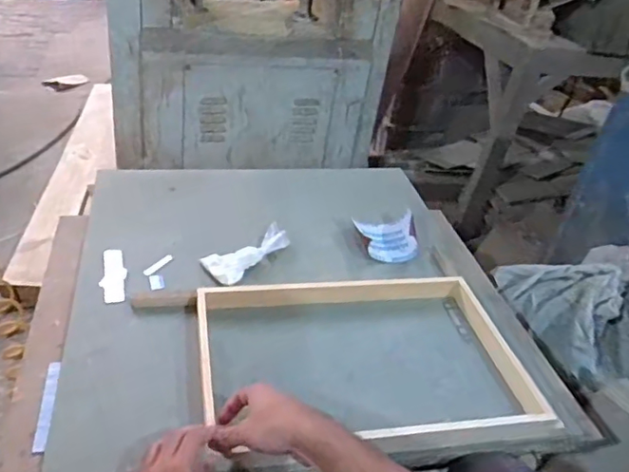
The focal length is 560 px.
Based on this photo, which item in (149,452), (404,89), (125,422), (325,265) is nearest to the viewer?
(149,452)

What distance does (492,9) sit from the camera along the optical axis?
1507 mm

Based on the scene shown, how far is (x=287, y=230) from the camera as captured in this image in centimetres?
93.8

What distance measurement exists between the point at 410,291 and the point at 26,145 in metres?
1.695

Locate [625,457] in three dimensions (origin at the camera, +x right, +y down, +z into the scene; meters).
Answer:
(0.436, 0.310, 0.851)

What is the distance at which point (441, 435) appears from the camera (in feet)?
2.108

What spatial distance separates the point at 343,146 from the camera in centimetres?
175.7

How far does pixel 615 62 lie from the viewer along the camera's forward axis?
1.383m

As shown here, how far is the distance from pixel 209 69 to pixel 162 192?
0.676 metres

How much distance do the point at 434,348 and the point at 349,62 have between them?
1057 millimetres

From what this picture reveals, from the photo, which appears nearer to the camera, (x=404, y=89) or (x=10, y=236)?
(x=10, y=236)

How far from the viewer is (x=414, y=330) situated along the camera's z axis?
0.789m

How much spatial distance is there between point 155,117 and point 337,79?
544 millimetres

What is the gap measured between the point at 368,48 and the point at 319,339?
1.088m

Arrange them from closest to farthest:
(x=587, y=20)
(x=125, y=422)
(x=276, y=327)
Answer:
(x=125, y=422), (x=276, y=327), (x=587, y=20)

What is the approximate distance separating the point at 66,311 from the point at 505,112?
1204 mm

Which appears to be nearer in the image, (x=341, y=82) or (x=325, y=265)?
(x=325, y=265)

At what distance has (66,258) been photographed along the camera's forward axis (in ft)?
2.631

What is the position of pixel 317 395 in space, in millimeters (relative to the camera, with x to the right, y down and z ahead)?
(2, 192, 690)

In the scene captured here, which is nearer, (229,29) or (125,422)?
(125,422)

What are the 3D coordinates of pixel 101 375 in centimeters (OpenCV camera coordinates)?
(-25.7, 16.7, 65.8)

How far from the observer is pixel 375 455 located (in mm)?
463

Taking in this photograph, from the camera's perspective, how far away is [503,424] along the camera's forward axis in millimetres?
645
